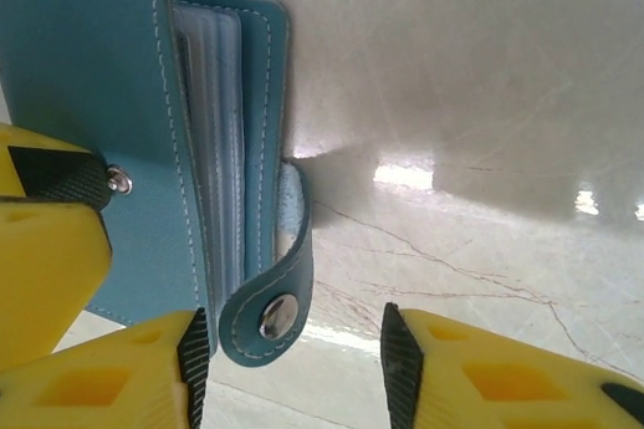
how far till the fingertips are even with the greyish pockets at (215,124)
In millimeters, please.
40 millimeters.
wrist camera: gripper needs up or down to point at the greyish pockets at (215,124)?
Up.
